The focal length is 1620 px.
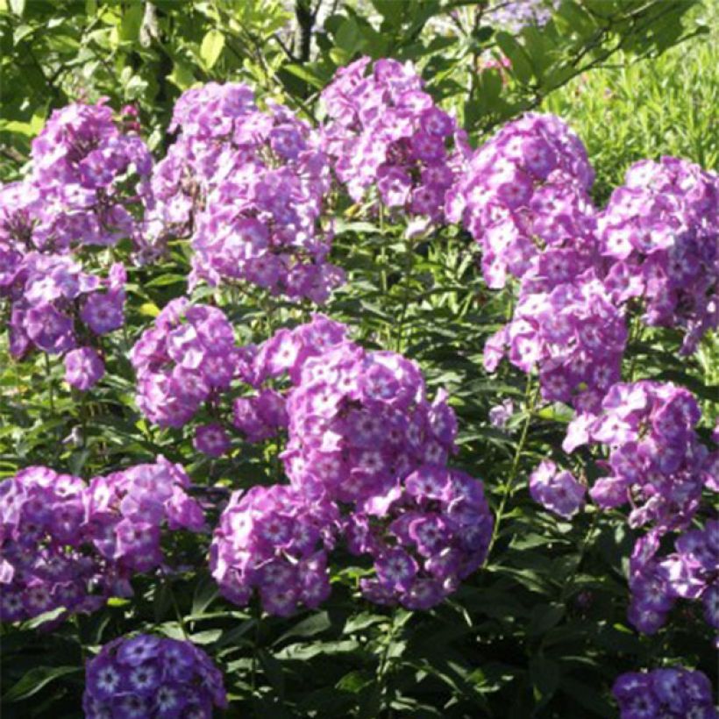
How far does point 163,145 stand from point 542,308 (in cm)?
234

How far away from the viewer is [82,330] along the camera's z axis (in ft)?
9.89

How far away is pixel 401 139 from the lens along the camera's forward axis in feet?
10.6

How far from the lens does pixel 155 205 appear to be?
11.5ft

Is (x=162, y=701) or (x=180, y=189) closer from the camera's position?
(x=162, y=701)

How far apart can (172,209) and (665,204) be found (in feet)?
3.49

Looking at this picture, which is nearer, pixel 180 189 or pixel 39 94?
pixel 180 189

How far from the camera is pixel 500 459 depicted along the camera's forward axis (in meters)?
3.39

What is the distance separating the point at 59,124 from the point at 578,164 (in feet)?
3.42

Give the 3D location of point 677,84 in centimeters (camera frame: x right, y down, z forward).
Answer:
(157, -135, 799)

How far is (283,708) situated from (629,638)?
626 millimetres

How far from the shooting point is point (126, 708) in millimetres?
2379

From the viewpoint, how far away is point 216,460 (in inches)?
123

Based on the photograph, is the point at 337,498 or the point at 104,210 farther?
the point at 104,210

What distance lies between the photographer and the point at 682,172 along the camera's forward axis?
3002 millimetres

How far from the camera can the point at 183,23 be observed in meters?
4.55

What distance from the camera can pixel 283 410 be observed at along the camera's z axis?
9.18ft

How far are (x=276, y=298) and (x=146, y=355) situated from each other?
1.76 feet

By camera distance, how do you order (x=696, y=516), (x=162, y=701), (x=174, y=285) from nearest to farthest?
(x=162, y=701), (x=696, y=516), (x=174, y=285)

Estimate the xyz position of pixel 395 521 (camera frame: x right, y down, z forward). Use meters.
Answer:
(0.05, 0.25, 2.50)

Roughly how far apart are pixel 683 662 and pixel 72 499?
1304 mm

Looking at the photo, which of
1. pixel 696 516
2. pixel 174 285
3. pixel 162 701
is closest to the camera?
pixel 162 701

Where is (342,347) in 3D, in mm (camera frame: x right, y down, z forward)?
(-27, -19, 2537)
